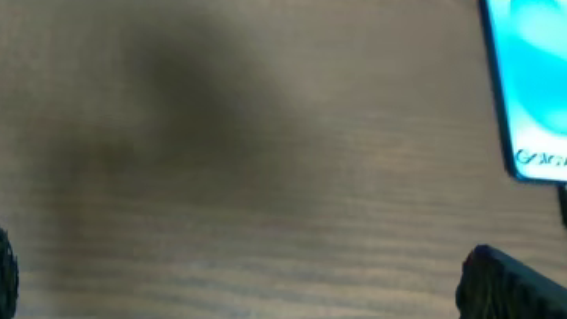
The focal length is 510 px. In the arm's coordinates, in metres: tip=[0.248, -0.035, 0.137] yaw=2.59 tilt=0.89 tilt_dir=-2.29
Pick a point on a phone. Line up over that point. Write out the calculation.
Phone: pixel (564, 143)
Spot straight below the gripper: (169, 301)
Error right in the picture ≈ 0.218 m
Error up in the picture ≈ 0.086 m
Picture right, in the arm's axes = (cos(yaw), sin(yaw)) = (cos(2.59), sin(2.59)) = (-0.852, 0.524)
Picture up, in the arm's axes = (-sin(yaw), cos(yaw)) = (-0.524, -0.852)
Move = error right × picture right + error up × picture up = 0.218 × (-0.852, 0.524) + 0.086 × (-0.524, -0.852) = (-0.231, 0.041) m
Target = tip + move = (0.248, -0.035) + (-0.231, 0.041) = (0.017, 0.006) m
Length of the move = √((-0.231)² + 0.041²) = 0.235 m
Lined up already (within 0.02 m)? 0.235 ≥ 0.02, so no
